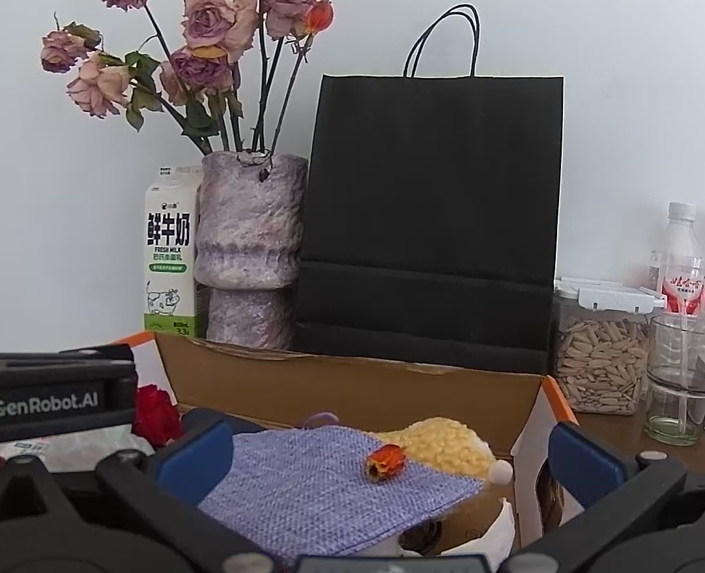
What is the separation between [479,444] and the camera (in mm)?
232

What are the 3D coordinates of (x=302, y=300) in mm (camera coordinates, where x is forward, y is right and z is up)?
(495, -51, -14)

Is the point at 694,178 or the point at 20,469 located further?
the point at 694,178

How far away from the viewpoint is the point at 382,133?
0.47 metres

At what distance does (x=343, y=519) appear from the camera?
15.1 centimetres

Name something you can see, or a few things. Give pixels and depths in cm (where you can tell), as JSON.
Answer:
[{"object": "yellow plush", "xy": [444, 441], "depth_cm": 23.0}, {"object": "seed jar", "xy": [602, 353], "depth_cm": 41.7}, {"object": "dried orange bud", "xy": [384, 459], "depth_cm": 19.0}, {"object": "purple cloth", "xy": [326, 484], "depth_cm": 18.2}, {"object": "glass", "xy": [683, 381]}]

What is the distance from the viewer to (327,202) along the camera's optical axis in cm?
48.3

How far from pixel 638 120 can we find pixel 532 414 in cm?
38.6

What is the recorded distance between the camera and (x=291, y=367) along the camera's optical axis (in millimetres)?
366

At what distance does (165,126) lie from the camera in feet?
2.17

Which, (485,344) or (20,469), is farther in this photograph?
(485,344)

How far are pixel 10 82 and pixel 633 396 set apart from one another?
47.51 inches

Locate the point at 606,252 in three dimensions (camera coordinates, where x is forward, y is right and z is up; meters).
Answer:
(0.505, 0.291, 0.042)

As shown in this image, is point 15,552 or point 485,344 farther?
point 485,344

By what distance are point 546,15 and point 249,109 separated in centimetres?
37.2

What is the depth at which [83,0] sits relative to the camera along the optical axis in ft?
2.27

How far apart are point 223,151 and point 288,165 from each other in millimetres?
73

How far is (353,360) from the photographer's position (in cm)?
35.4
